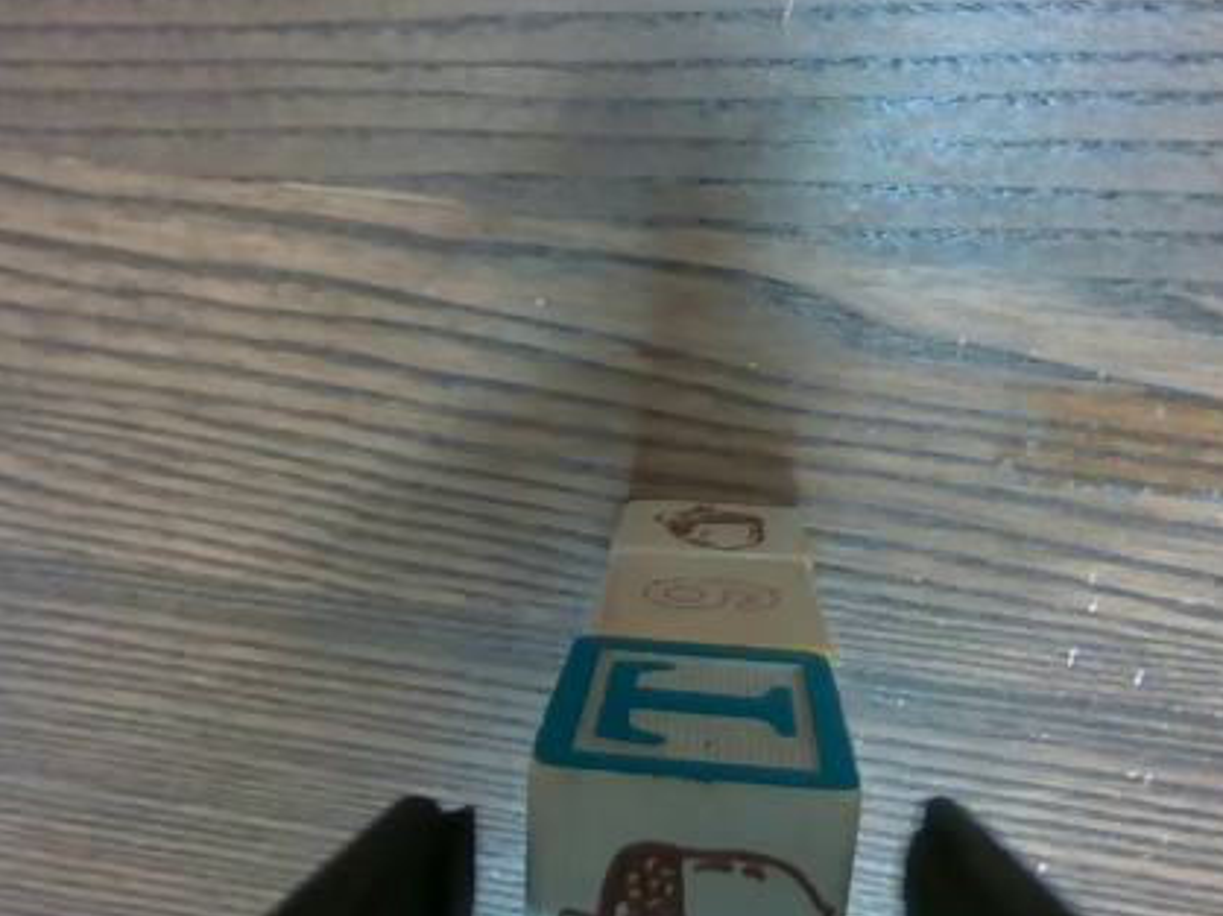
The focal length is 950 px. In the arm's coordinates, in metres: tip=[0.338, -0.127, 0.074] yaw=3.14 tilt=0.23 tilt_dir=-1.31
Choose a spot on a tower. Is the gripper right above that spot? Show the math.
Tower: at (689, 718)
Going straight down, the gripper lands at: (645, 854)
Offset right in the picture ≈ 0.004 m
Offset up in the picture ≈ 0.013 m
Picture right, in the arm's axes = (cos(yaw), sin(yaw)) = (cos(3.14), sin(3.14)) = (-1.000, 0.002)
Picture up, in the arm's axes = (-sin(yaw), cos(yaw)) = (-0.002, -1.000)
Move = offset right · picture right + offset up · picture up = 0.004 · (-1.000, 0.002) + 0.013 · (-0.002, -1.000) = (-0.004, -0.013) m
Goal = tip + move = (0.338, -0.127) + (-0.004, -0.013) = (0.334, -0.140) m
Length of the move = √((-0.004)² + (-0.013)²) = 0.014 m
Lined up (within 0.02 m)? 0.014 < 0.02, so yes
